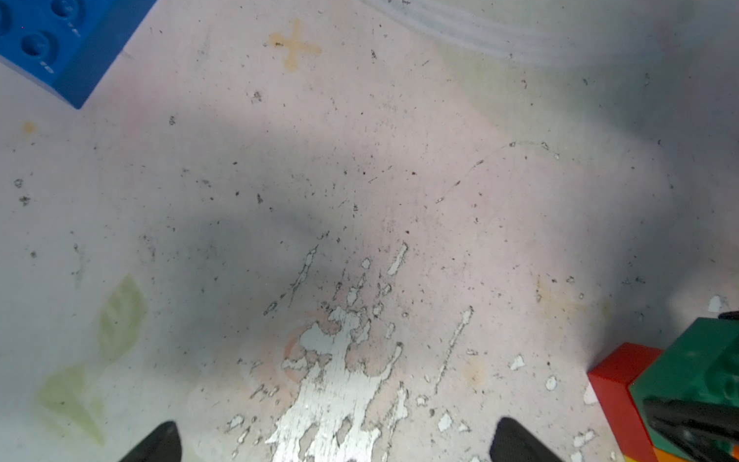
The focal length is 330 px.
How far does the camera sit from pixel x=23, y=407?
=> 11.1 centimetres
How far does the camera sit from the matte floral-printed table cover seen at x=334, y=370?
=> 14.8 centimetres
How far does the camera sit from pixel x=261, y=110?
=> 14.7 centimetres
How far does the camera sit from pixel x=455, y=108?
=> 17.8 centimetres
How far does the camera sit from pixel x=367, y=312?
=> 15.5 centimetres
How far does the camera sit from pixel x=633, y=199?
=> 21.0 centimetres
